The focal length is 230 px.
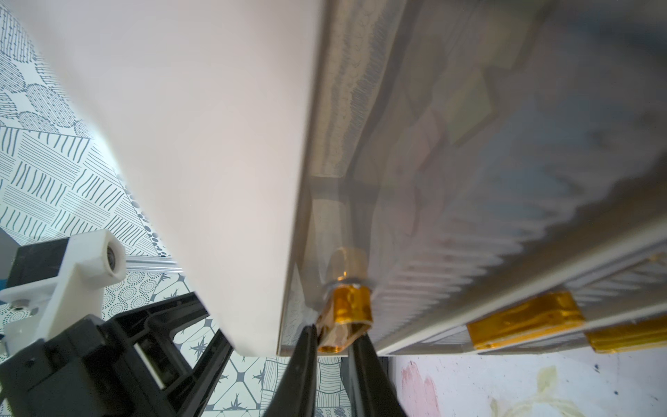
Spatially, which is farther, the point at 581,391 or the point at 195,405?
the point at 581,391

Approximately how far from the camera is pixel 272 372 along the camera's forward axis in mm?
592

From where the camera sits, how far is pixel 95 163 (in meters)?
0.473

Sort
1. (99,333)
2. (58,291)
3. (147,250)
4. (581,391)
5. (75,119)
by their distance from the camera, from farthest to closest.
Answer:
(147,250), (75,119), (581,391), (58,291), (99,333)

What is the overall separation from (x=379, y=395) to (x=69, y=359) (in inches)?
5.28

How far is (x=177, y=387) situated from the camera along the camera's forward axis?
4.82 inches

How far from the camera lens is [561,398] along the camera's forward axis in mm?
187

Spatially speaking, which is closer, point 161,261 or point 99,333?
point 99,333

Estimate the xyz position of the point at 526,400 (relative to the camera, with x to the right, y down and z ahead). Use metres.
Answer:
(0.180, 0.167, 0.213)

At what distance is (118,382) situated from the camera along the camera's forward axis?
0.115 m

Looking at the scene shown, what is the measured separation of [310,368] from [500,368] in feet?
0.891

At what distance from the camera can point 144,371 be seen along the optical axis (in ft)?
0.390

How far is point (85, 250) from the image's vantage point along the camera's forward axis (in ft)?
0.500

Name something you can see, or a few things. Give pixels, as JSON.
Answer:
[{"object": "gold drawer knob", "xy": [351, 303]}]

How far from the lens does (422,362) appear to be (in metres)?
0.365

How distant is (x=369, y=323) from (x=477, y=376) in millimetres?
289

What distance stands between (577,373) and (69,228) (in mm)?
961

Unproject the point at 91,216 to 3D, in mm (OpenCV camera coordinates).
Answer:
(-587, 28, 572)
